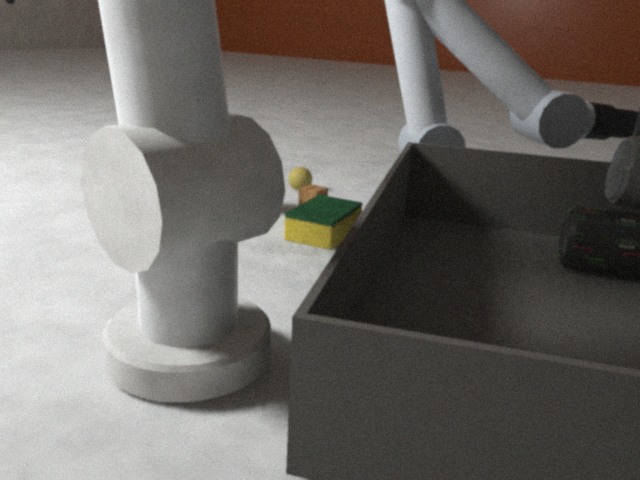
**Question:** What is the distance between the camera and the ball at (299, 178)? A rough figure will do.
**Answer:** About 103 cm.

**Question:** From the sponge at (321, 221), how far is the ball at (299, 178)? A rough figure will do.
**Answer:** About 26 cm.

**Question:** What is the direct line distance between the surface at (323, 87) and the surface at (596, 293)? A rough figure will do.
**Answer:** About 210 cm.

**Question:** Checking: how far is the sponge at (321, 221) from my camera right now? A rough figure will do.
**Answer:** About 79 cm.

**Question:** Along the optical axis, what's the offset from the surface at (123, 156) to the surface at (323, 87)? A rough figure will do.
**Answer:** About 222 cm.

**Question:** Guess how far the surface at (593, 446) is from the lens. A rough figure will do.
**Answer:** About 34 cm.

